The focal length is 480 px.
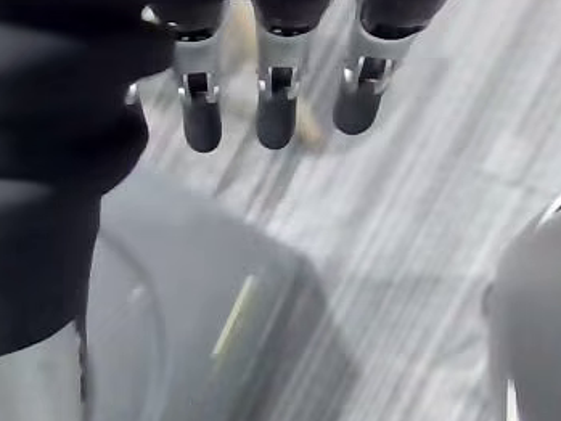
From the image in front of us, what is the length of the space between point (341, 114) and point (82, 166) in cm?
11.8

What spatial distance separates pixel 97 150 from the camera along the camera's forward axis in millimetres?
59

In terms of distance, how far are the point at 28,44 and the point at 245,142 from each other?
0.702 meters

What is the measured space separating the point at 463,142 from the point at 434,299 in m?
0.199

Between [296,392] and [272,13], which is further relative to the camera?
[296,392]

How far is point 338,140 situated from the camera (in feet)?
2.267

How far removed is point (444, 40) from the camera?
2.229 ft

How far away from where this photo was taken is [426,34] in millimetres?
688

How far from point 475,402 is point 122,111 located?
0.589 metres

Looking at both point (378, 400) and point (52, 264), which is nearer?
point (52, 264)

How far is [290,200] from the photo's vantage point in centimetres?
69.2

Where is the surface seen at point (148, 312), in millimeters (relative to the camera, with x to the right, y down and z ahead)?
(-112, 86, 397)

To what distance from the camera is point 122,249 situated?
0.350 metres

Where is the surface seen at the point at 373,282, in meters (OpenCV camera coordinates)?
(0.116, 0.091, 0.623)

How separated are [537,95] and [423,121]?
128 millimetres

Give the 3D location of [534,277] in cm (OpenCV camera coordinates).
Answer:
(8.5, 2.3, 17.2)

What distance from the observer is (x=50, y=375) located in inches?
2.48

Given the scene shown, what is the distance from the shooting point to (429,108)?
66.1cm

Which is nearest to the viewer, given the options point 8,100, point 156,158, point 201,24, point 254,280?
point 8,100

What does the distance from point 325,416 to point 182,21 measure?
57.5cm

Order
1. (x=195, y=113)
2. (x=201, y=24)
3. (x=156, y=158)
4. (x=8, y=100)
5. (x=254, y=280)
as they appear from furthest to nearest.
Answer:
(x=156, y=158) > (x=254, y=280) > (x=195, y=113) > (x=201, y=24) > (x=8, y=100)

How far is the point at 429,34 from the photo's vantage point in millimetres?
688

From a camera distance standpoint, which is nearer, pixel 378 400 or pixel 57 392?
pixel 57 392
